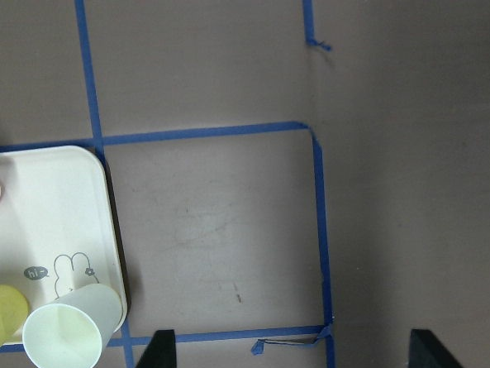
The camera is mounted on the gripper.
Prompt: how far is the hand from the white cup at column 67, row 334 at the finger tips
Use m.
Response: 0.362

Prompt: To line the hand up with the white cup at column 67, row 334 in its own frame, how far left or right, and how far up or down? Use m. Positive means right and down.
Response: (-0.235, 0.120)

